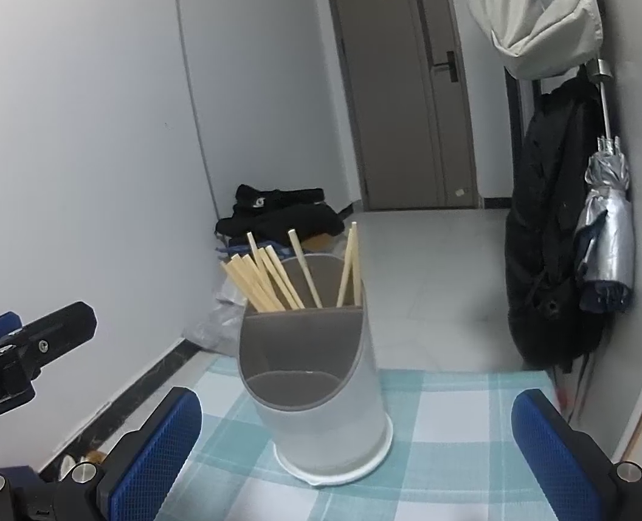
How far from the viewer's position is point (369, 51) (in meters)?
2.326

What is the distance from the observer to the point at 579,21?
0.307 meters

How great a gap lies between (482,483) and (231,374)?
34.6 cm

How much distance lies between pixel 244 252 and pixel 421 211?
1.557m

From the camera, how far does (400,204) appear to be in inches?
106.74

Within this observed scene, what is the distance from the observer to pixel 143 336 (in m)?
1.180

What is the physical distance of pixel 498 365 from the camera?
96.6 centimetres

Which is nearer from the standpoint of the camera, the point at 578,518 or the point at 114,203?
the point at 578,518

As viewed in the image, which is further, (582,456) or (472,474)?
(472,474)

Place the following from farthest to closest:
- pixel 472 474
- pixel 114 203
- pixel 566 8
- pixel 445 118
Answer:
pixel 445 118, pixel 114 203, pixel 566 8, pixel 472 474

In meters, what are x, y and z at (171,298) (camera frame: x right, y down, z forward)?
(-0.555, 0.133, 1.303)

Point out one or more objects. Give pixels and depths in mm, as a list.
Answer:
- holder (315,396): 272 mm

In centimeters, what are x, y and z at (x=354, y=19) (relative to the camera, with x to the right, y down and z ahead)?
(19.4, -171.6, 226.1)

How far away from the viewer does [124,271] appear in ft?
3.699

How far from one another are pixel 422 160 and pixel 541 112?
7.091 feet

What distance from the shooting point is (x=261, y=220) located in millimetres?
1410

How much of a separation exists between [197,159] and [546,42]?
1330mm

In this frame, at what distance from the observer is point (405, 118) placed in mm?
2427
